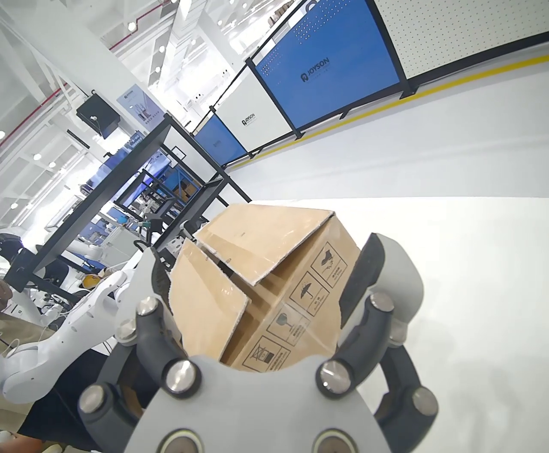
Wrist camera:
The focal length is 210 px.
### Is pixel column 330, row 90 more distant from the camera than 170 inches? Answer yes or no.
no

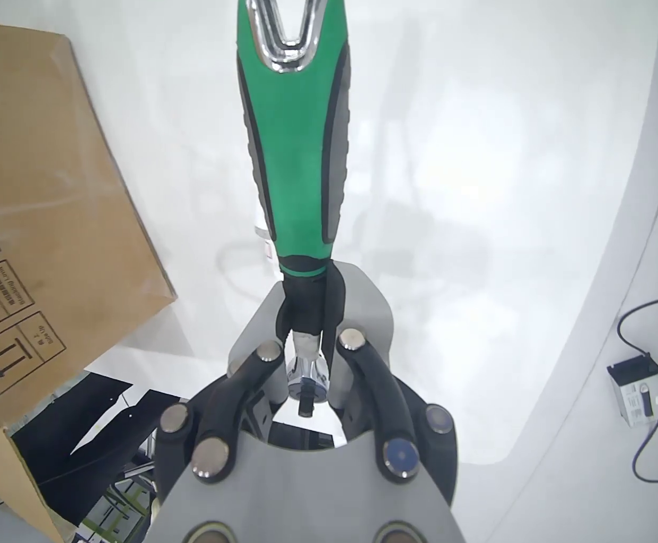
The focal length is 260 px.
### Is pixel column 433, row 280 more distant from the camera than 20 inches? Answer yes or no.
no

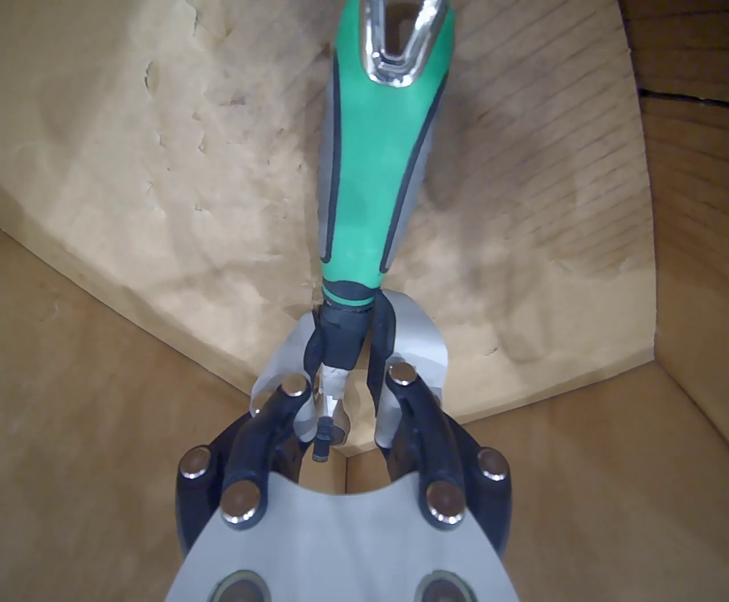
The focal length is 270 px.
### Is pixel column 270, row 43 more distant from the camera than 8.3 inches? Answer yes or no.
no

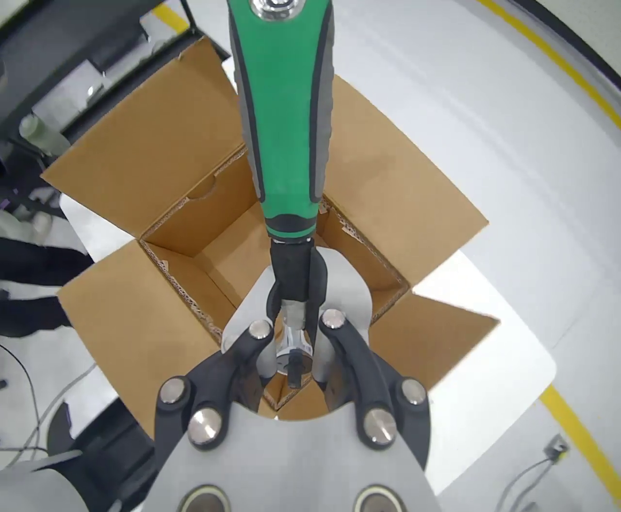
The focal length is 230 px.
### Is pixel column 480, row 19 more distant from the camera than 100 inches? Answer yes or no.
no

